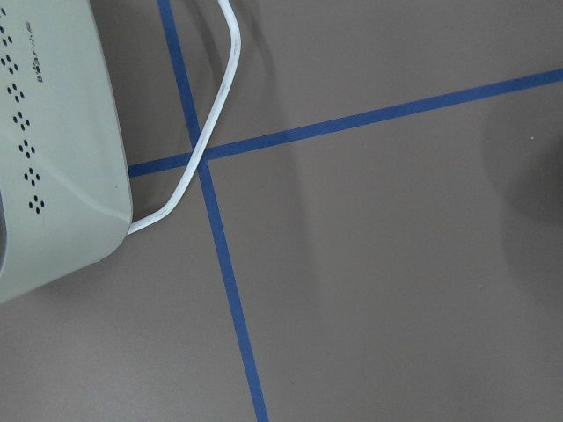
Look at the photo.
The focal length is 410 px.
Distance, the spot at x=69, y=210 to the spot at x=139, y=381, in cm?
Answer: 19.0 cm
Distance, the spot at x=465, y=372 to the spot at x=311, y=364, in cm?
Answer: 13.4 cm
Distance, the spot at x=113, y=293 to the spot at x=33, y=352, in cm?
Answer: 8.9 cm
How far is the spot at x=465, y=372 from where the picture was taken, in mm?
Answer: 353 mm
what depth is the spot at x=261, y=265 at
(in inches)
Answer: 13.6 in
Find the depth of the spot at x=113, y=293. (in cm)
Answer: 34.7 cm
